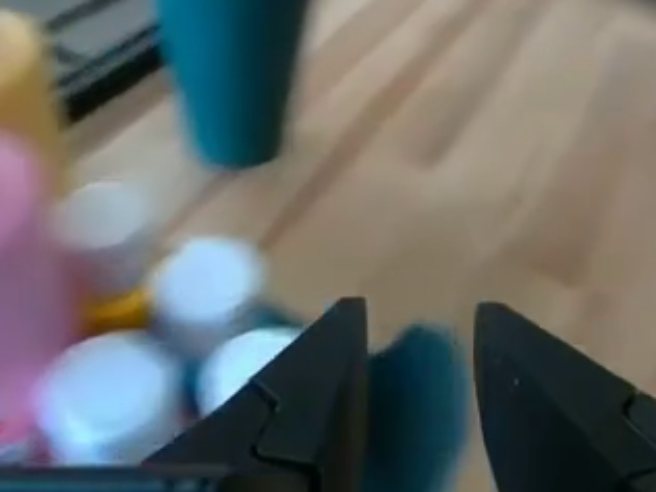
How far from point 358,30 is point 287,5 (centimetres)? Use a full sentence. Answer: Between point 287,5 and point 358,30, the distance is 19.4cm.
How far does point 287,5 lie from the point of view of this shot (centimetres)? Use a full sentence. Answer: The distance from the camera to point 287,5 is 29.2cm.
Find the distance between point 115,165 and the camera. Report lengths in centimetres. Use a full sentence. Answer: From the look of it, point 115,165 is 35.6cm from the camera.
